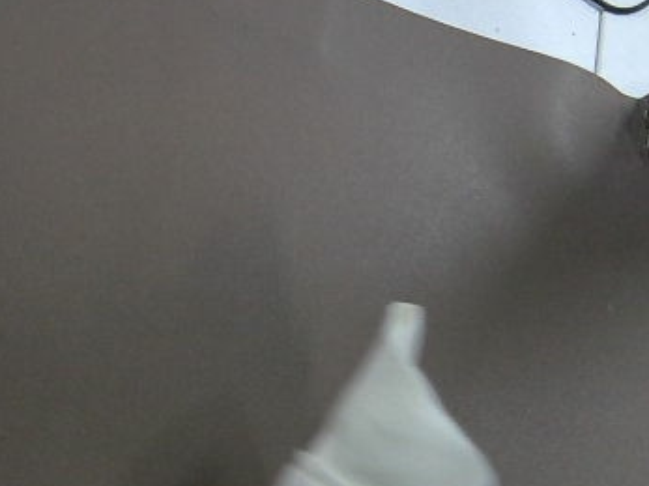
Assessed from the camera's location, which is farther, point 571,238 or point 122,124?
point 571,238

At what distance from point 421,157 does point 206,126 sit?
75 millimetres

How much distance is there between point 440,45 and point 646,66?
23.8 cm

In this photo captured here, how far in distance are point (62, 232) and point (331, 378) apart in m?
0.089

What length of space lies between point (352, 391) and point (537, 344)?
2.64 inches

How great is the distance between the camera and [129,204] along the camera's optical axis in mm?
258

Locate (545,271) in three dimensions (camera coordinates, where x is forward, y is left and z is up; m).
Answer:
(0.297, -0.073, -0.010)

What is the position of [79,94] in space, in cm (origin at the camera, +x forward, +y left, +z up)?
(26.6, 7.6, 4.6)

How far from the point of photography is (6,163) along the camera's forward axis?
0.820 ft

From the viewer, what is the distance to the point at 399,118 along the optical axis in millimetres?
303

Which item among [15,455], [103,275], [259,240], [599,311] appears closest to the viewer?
[15,455]

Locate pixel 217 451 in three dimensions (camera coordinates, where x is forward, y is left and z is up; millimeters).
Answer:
(238, 29, -57)

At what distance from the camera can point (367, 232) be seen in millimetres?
281

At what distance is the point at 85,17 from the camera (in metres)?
0.278

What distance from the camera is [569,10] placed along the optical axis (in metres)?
0.508

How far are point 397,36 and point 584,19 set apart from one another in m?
0.234

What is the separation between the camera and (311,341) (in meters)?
0.259

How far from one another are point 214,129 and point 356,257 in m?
0.061

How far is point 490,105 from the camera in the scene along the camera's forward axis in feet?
1.042

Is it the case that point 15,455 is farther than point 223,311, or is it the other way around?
point 223,311

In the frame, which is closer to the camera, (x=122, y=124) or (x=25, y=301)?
(x=25, y=301)

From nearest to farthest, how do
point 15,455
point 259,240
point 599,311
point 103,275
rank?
1. point 15,455
2. point 103,275
3. point 259,240
4. point 599,311

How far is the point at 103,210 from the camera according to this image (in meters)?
0.254
